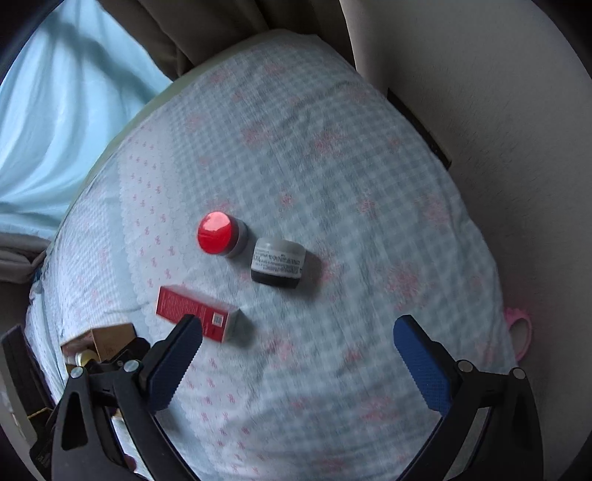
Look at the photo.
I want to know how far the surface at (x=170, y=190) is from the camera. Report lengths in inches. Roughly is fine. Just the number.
13
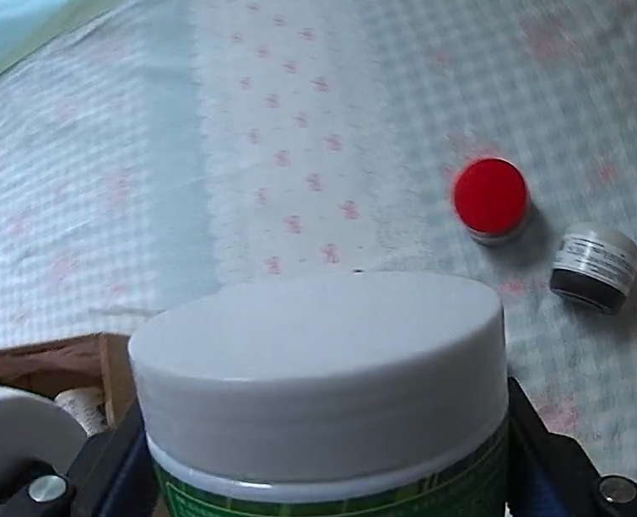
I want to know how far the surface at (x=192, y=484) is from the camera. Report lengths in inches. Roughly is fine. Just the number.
3
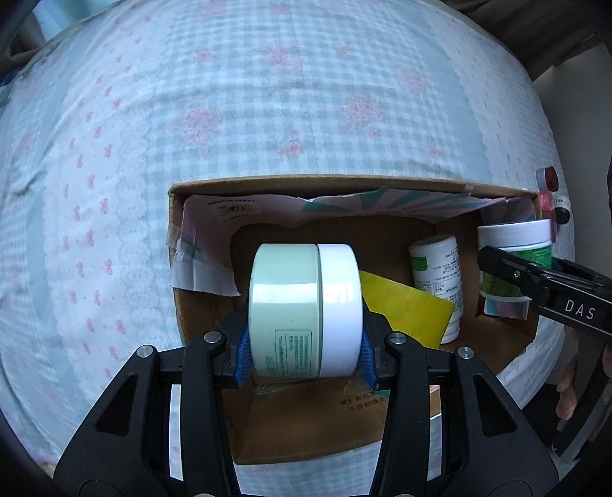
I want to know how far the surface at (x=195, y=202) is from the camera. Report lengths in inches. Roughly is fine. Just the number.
4
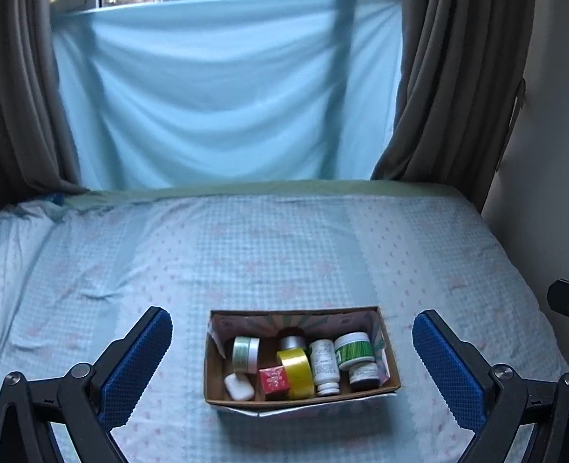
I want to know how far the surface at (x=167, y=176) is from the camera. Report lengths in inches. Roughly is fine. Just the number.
44
